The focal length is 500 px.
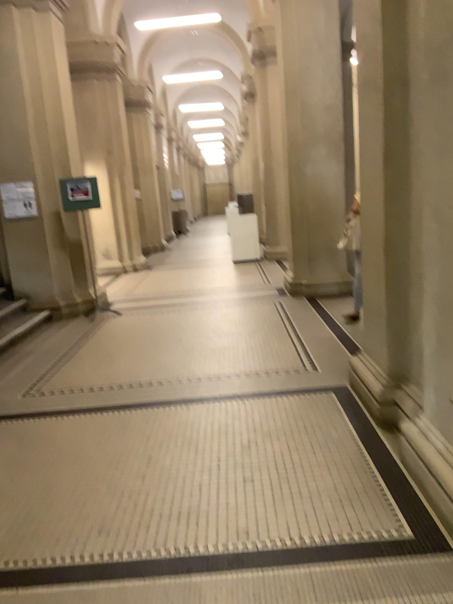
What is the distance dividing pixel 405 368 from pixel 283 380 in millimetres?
1299

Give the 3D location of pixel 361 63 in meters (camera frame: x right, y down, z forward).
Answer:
(0.80, -1.41, 3.01)

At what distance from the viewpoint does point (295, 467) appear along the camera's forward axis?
268 cm

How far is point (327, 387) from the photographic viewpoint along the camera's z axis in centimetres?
374

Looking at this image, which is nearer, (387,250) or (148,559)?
(148,559)

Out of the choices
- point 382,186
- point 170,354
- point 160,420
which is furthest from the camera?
point 170,354

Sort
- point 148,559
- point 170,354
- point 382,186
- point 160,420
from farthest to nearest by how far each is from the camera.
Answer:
point 170,354 > point 160,420 > point 382,186 > point 148,559

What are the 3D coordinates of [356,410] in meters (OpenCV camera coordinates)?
(0.85, 0.73, 3.33)

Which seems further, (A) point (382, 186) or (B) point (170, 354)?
(B) point (170, 354)

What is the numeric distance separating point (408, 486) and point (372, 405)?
83 cm

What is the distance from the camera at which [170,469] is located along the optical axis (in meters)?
2.76

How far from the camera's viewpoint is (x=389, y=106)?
2799 mm

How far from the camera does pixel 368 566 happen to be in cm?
195

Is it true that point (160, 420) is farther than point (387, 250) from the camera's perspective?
Yes

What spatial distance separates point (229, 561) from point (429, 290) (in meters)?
1.43

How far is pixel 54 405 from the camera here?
12.5 feet

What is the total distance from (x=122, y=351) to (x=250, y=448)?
7.84 ft

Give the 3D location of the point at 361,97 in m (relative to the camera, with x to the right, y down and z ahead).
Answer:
(0.83, -1.26, 3.12)

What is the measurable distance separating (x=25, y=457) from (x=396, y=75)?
3.04 metres

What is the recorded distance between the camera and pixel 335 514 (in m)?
2.26

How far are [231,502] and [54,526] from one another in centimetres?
83

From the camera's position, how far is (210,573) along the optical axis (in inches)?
77.6

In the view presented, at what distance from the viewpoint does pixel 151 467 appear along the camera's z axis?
2.80 meters
